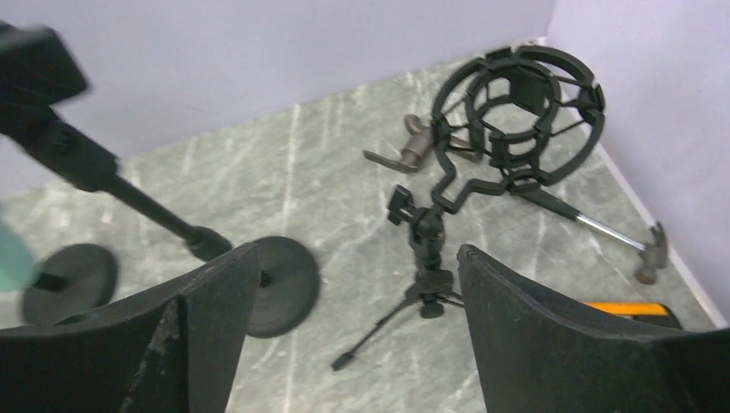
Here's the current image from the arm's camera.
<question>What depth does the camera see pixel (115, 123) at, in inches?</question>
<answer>18.5 in.</answer>
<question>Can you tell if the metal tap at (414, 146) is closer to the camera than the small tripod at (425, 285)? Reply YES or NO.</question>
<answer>NO.</answer>
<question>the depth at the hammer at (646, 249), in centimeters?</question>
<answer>36.4 cm.</answer>
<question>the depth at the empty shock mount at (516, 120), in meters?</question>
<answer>0.462 m.</answer>
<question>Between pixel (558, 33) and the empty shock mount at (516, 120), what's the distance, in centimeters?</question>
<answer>14.7 cm.</answer>
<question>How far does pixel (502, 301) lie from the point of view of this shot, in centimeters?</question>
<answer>9.9 cm.</answer>
